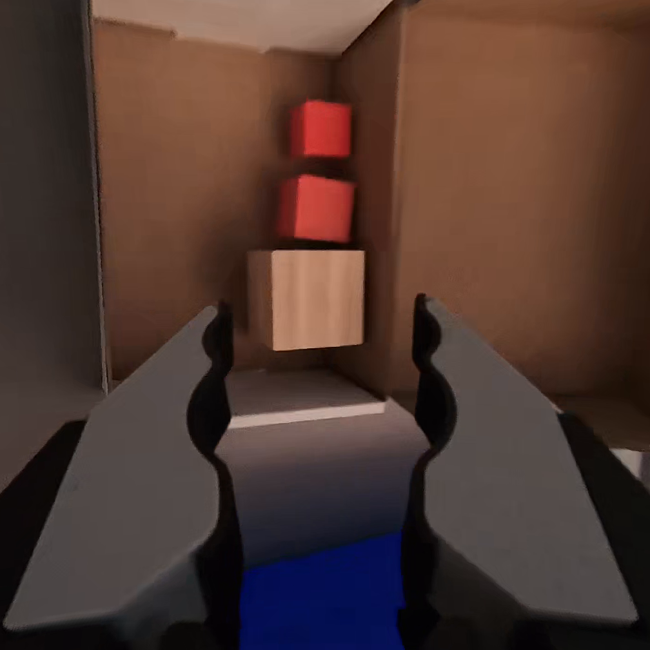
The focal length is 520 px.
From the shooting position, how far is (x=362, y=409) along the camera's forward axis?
20.4 cm

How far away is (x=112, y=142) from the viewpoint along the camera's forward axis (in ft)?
0.680

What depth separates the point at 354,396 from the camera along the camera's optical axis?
0.698 feet

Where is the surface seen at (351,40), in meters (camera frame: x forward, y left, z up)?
(0.219, -0.011, 0.115)

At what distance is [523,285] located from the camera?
20.7 centimetres

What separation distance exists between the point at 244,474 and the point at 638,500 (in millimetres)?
198

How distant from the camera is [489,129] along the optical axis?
199mm

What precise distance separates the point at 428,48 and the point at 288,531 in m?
0.224

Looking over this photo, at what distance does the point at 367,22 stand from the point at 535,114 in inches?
2.88

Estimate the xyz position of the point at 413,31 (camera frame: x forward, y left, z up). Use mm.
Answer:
(195, -32, 106)

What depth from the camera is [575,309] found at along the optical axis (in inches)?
8.22

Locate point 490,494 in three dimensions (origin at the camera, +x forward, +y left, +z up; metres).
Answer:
(0.076, -0.025, -0.026)

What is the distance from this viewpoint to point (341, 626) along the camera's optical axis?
20.0 centimetres

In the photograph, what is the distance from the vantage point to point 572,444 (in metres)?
0.085

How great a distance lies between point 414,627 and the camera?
19.7cm
